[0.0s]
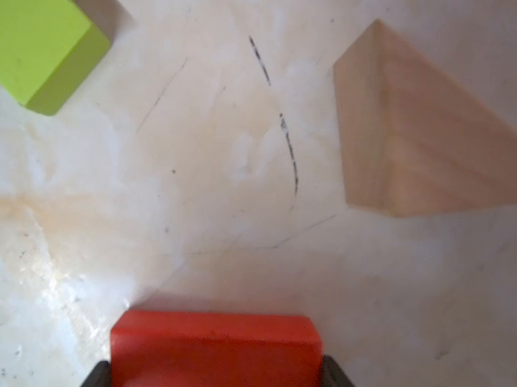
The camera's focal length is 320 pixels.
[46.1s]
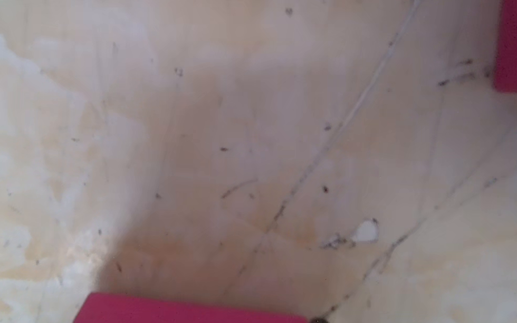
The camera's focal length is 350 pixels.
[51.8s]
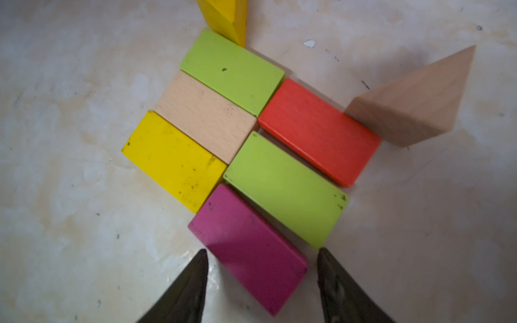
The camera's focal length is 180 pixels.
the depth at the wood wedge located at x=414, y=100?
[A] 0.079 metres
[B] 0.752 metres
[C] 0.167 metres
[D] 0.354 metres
A
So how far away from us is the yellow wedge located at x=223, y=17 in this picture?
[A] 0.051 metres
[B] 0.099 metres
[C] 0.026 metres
B
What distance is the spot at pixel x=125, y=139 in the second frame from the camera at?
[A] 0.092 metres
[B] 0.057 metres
A
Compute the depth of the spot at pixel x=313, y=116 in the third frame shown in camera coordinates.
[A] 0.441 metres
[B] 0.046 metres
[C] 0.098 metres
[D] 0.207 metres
C
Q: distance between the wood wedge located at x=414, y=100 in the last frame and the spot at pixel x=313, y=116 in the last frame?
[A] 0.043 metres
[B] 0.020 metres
A
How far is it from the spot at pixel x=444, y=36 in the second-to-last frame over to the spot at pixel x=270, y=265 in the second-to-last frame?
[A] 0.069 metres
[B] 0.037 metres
A
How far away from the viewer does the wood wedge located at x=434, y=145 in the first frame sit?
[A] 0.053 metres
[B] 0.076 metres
B
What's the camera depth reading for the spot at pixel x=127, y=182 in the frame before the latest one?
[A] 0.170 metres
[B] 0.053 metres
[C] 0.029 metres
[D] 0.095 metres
D
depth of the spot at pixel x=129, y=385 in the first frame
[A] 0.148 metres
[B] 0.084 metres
B
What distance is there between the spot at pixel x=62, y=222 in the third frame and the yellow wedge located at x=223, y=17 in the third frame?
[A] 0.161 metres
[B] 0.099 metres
A
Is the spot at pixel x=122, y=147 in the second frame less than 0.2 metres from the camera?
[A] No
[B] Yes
B
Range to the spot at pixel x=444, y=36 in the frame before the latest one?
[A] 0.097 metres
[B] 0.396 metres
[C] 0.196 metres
A
